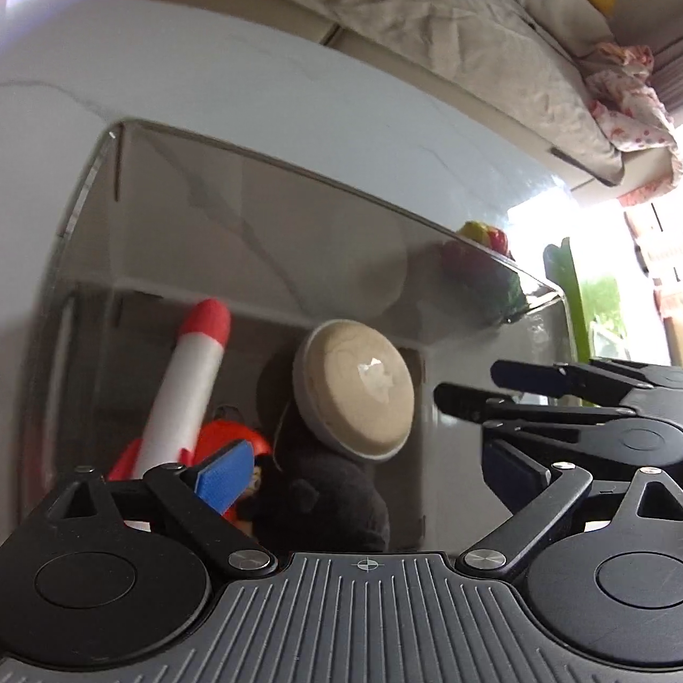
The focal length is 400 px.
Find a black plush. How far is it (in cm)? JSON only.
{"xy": [311, 501], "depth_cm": 21.1}
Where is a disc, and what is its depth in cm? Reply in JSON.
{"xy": [359, 389], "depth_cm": 25.3}
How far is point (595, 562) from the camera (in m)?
0.055
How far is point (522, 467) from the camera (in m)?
0.108
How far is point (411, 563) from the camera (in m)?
0.062
